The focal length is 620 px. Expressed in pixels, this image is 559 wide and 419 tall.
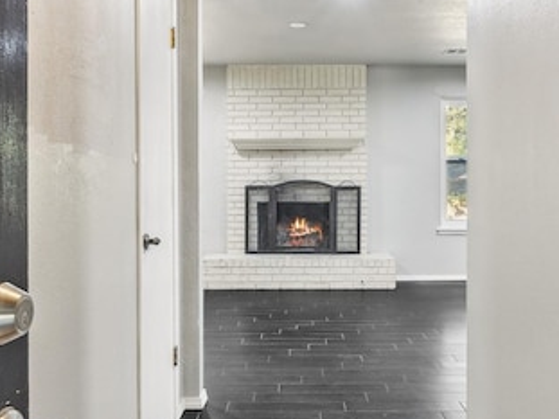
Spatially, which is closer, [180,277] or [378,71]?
[180,277]

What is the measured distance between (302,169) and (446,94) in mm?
1839

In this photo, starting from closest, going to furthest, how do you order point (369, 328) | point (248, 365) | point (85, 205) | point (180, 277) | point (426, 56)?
point (85, 205), point (180, 277), point (248, 365), point (369, 328), point (426, 56)

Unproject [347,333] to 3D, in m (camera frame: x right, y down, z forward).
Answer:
(0.53, 0.94, 4.76)

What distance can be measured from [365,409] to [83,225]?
2010 millimetres

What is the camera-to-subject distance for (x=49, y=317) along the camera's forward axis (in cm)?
145

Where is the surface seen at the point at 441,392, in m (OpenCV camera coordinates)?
(0.89, 1.00, 3.41)

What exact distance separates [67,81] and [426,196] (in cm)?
587

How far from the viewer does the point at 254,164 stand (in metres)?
6.97

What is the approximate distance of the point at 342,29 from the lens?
520cm

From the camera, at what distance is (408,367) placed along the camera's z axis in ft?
12.7

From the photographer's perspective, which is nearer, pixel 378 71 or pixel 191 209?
pixel 191 209

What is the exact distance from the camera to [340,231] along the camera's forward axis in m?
6.92

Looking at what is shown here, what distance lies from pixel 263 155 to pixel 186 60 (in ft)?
12.8

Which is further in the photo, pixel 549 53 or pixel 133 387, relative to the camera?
pixel 133 387

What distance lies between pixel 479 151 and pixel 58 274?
133cm

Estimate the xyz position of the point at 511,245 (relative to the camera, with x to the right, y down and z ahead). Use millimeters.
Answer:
(650, 99, 1718)

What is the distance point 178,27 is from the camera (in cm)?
305

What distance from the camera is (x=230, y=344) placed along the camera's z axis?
4.46 meters

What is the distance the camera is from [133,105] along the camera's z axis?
7.22 ft

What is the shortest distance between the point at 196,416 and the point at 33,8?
2.27 m

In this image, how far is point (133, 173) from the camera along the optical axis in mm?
2220

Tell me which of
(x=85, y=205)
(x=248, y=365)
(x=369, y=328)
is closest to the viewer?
(x=85, y=205)
